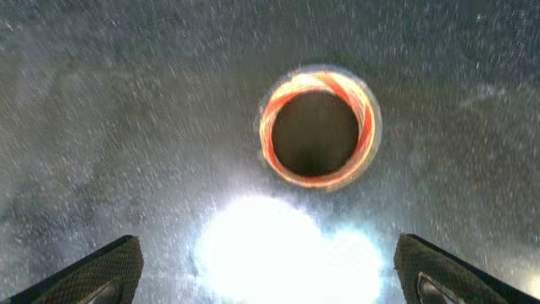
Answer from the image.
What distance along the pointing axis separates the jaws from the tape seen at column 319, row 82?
14.1cm
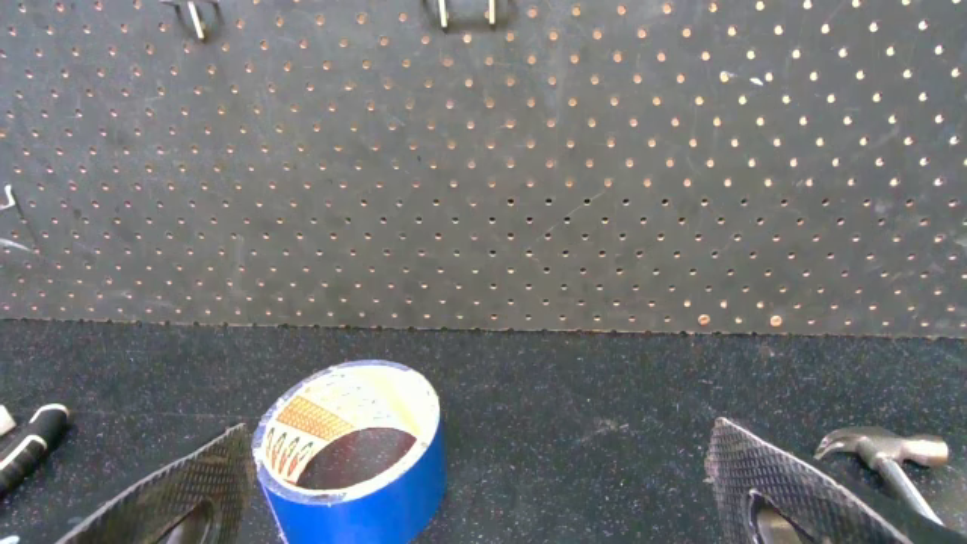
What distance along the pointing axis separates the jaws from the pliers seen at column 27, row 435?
13.8cm
